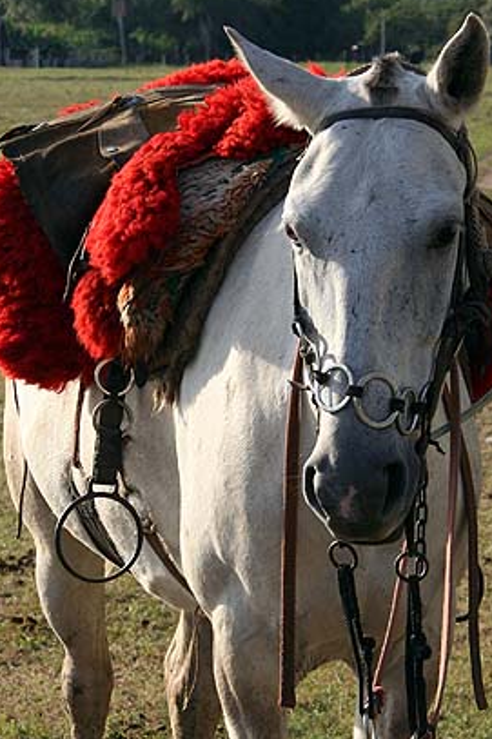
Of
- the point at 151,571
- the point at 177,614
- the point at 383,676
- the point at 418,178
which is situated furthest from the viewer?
the point at 177,614

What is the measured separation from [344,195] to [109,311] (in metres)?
1.09

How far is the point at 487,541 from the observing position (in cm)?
806

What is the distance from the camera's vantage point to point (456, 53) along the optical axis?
10.4 ft

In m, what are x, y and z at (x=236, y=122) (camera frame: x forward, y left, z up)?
(4.01, 0.02, 0.62)

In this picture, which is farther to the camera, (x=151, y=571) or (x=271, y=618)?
(x=151, y=571)

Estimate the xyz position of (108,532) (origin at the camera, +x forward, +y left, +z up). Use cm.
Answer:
(451, 39, -47)

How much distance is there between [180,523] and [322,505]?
1.09 metres

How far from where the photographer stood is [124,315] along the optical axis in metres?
3.85

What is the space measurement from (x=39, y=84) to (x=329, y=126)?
47.1 metres

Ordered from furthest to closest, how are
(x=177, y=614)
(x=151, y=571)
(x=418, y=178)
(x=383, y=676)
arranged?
1. (x=177, y=614)
2. (x=151, y=571)
3. (x=383, y=676)
4. (x=418, y=178)

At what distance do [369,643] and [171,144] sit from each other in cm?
138

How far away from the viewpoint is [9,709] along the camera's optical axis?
611 cm

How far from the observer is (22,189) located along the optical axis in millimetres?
4509

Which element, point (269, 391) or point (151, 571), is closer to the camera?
point (269, 391)

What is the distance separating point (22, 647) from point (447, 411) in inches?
149

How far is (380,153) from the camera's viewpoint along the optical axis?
3092 mm

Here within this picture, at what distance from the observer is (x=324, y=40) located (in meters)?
66.8

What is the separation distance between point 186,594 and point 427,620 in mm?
826

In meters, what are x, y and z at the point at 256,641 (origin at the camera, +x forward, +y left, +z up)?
(3.59, -0.02, -0.62)

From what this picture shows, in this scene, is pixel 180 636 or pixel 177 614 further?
pixel 177 614

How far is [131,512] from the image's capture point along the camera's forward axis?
4.19m

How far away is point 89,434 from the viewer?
440 cm
